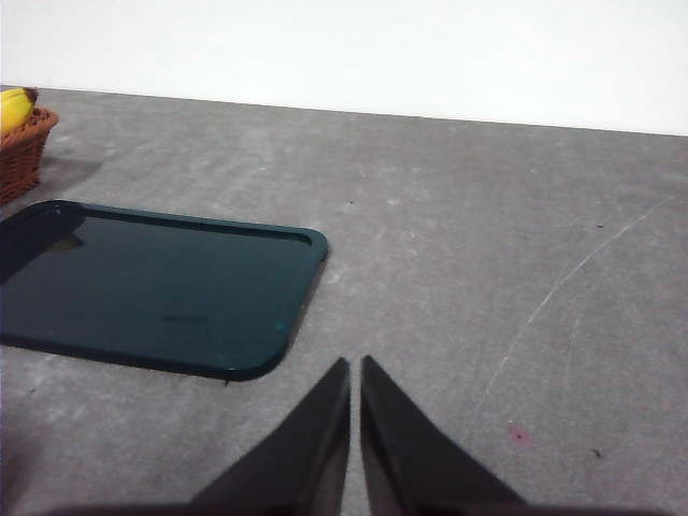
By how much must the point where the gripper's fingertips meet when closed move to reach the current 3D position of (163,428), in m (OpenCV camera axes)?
(-0.096, 0.057, 0.123)

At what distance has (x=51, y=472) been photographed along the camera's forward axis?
0.734ft

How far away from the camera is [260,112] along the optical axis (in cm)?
70.2

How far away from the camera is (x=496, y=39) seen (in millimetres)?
632

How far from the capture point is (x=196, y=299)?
327 millimetres

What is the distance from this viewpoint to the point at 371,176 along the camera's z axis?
1.694 ft

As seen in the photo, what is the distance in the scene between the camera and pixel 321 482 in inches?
3.14

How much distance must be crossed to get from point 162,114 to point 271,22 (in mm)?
197

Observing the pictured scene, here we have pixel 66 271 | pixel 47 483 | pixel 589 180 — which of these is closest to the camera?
pixel 47 483

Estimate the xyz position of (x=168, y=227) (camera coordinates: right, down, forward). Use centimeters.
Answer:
(-15.5, -2.5, 40.9)

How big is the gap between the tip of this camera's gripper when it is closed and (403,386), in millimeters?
159

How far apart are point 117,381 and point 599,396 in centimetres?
26.8

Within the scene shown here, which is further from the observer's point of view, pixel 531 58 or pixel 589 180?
pixel 531 58

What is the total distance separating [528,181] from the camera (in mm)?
517

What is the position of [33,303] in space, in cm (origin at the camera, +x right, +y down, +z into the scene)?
(-21.0, 3.1, 32.0)

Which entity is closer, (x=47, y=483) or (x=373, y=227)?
(x=47, y=483)

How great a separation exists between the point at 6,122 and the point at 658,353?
21.11 inches

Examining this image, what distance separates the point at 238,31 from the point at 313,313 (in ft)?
1.710

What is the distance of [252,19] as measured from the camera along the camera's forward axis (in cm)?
67.1

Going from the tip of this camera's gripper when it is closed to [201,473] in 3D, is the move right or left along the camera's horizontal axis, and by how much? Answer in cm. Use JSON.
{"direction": "left", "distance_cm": 7.1}

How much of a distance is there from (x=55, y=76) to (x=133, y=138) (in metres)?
0.298

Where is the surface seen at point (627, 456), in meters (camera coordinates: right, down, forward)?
(0.135, 0.098, 0.239)

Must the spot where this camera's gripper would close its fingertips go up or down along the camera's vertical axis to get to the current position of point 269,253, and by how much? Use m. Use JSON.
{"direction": "up", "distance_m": 0.032}

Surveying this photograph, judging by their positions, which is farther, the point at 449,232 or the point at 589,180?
the point at 589,180

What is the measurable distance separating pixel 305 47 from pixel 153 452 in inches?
23.17

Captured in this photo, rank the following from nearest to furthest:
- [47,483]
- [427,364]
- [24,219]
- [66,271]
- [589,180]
[47,483] → [427,364] → [66,271] → [24,219] → [589,180]

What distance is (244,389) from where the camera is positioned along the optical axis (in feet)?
0.879
